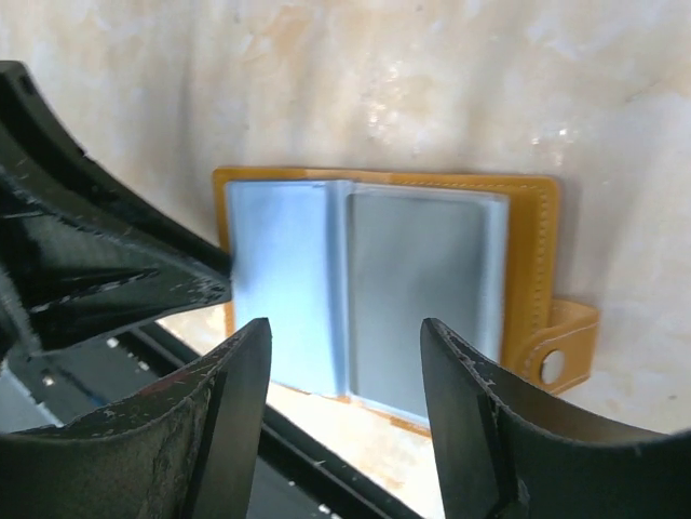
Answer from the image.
viewer distance to the spot at pixel [405, 407] ... 18.4 centimeters.
viewer distance to the spot at pixel [373, 237] ... 17.6 centimeters.
depth of the spot at pixel [519, 199] ... 14.7 centimeters.
shallower of the spot at pixel [122, 308] and the spot at pixel [23, 108] ... The spot at pixel [23, 108].
camera-to-spot at pixel [580, 92] distance ... 13.9 centimeters.
